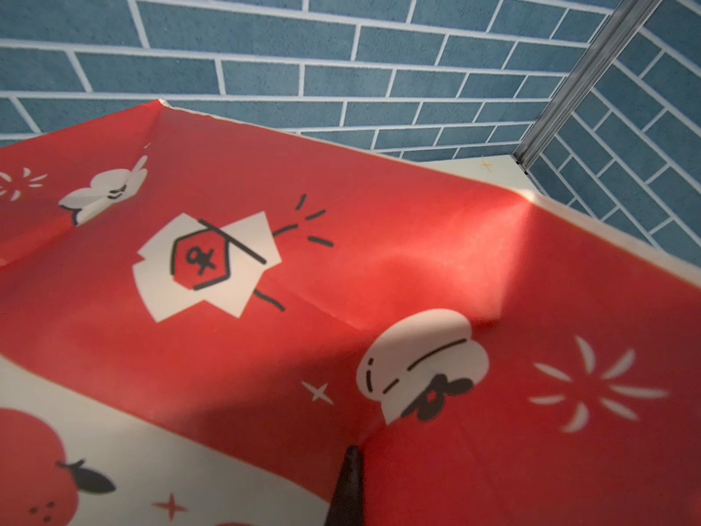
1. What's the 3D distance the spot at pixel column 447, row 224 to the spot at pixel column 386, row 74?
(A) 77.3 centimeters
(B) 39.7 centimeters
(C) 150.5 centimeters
(B) 39.7 centimeters
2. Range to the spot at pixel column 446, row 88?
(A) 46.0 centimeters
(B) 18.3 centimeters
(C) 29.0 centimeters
(A) 46.0 centimeters
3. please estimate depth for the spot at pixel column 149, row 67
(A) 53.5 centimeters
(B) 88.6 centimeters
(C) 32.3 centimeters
(C) 32.3 centimeters
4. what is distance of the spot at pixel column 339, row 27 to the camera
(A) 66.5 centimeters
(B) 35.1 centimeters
(B) 35.1 centimeters
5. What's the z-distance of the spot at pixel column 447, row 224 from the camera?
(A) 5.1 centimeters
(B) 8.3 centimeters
(B) 8.3 centimeters
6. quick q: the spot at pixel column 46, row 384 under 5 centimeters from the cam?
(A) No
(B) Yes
(A) No
